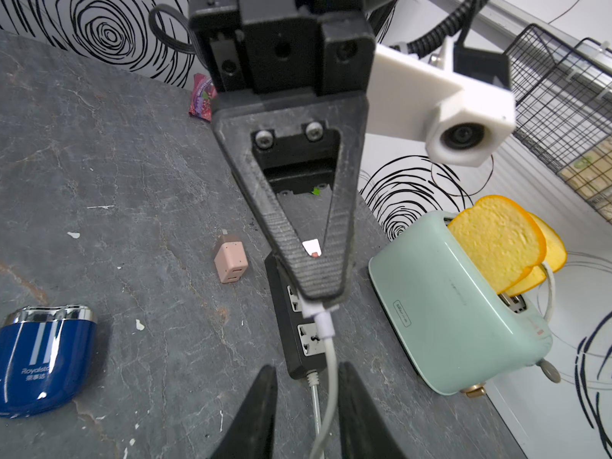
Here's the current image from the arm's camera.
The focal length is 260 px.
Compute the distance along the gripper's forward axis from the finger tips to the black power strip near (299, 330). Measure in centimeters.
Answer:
around 16.3cm
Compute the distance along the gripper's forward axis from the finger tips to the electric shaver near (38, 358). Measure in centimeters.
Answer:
around 6.0cm
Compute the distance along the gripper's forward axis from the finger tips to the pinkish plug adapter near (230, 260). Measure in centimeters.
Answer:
around 19.4cm
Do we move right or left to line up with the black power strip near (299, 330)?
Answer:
left
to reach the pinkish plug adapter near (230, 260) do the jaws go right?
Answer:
nope
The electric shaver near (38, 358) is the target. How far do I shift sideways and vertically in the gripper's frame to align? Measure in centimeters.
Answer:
left 19.2cm / down 7.0cm
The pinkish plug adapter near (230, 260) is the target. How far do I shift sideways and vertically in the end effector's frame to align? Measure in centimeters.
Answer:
left 9.3cm / down 8.0cm
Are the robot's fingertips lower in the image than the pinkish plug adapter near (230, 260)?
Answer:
yep
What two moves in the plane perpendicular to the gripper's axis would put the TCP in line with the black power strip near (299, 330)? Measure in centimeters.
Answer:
left 1.1cm / down 15.3cm
